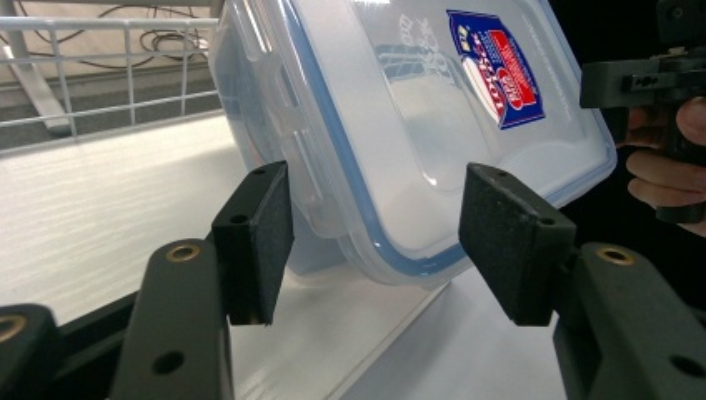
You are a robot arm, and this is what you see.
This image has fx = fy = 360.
(1) Depth of pixel (493, 185) from the viewer?
a) 229 mm
b) 142 mm
c) 54 mm
d) 88 mm
Solution: d
(2) Estimate, in the real 3D scene, the distance from pixel (660, 97) to pixel (260, 380).
a) 329 mm
b) 180 mm
Solution: a
(3) Of pixel (260, 380) and pixel (518, 310), is the latter farther from the camera?
a) No
b) Yes
Solution: a
(4) How much distance separates the camera from pixel (112, 214)?
a) 2046 mm
b) 644 mm
c) 1148 mm
d) 361 mm
Solution: d
(5) Please verify whether the lens is less than 480 mm from pixel (660, 97).
a) Yes
b) No
Solution: a
(6) Find the depth of pixel (300, 322).
a) 206 mm
b) 335 mm
Solution: b
(7) Checking: how far is pixel (155, 187) from my camera right now?
a) 402 mm
b) 216 mm
c) 116 mm
d) 747 mm
Solution: a
(8) Length of the straight line joining pixel (300, 322) and pixel (112, 214)?
a) 307 mm
b) 219 mm
Solution: b
